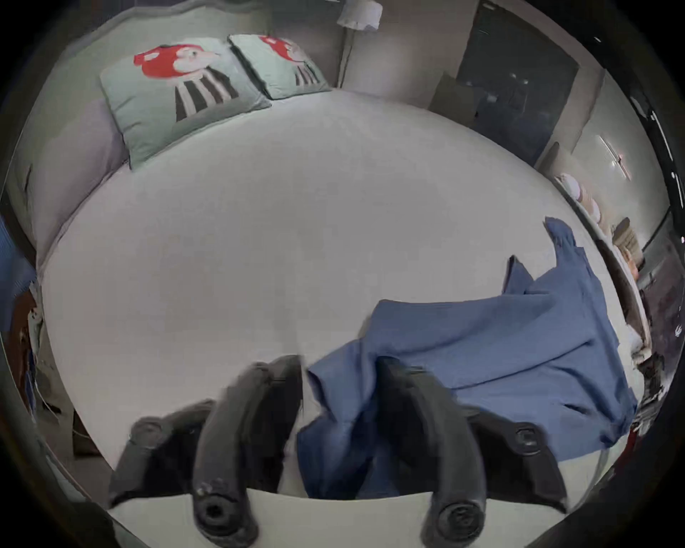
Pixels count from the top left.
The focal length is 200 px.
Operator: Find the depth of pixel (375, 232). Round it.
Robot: That's 0.18 meters.
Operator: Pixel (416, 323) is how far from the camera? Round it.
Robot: Its depth is about 0.14 meters.
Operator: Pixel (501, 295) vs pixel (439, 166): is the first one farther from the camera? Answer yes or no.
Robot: no
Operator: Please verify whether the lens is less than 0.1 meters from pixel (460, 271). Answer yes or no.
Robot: no
